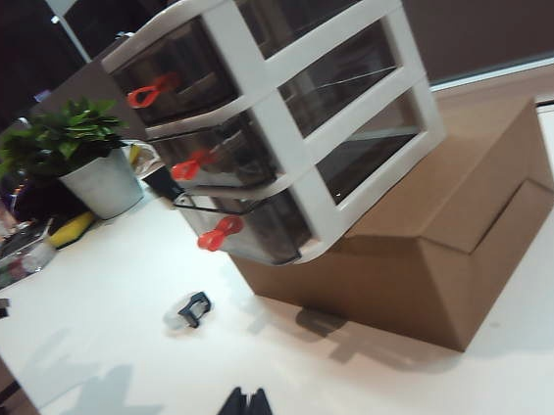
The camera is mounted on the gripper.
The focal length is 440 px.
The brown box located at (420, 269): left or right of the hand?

right

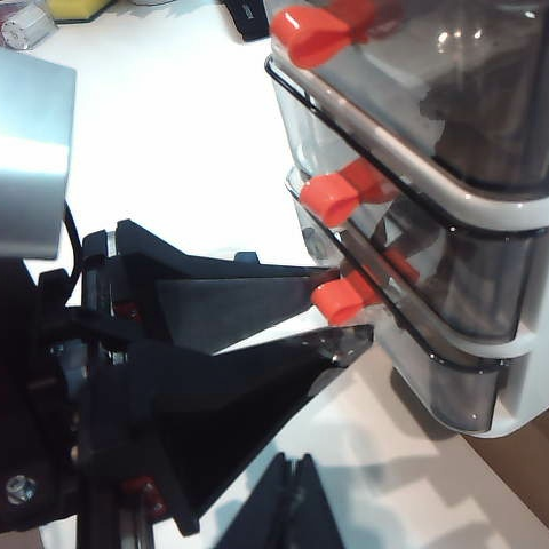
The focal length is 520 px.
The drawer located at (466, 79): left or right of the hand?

right

